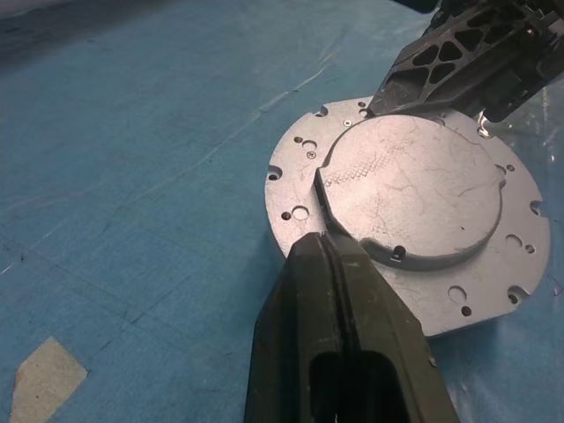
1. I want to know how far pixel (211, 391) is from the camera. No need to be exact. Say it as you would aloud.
eleven centimetres
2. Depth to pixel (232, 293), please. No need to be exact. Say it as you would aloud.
fourteen centimetres
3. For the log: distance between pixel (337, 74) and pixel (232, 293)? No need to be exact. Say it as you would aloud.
twenty centimetres
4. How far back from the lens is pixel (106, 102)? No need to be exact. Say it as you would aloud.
twenty-five centimetres
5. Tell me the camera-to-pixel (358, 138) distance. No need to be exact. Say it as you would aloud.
thirteen centimetres
